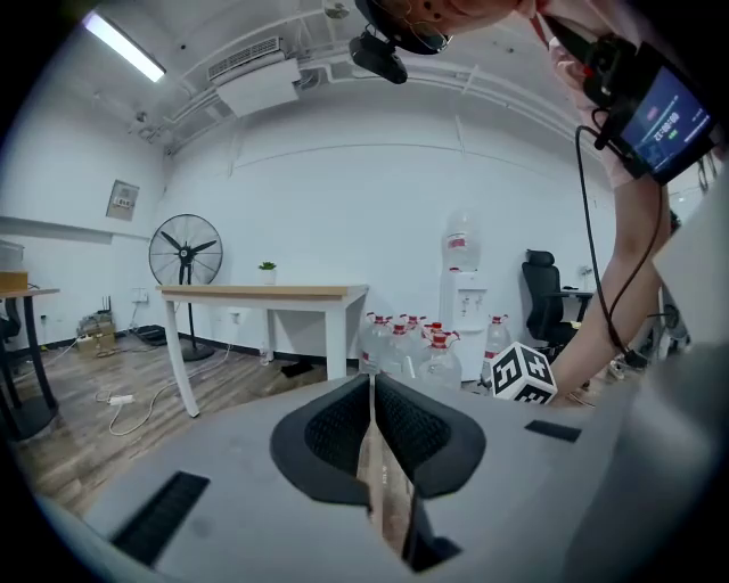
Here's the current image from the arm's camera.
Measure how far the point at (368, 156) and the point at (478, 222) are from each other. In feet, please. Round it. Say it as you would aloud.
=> Four feet
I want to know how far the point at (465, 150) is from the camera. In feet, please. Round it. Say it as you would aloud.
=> Four feet
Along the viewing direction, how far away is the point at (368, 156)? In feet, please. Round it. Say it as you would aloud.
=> Five feet
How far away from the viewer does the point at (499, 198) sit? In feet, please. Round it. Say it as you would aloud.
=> Four feet
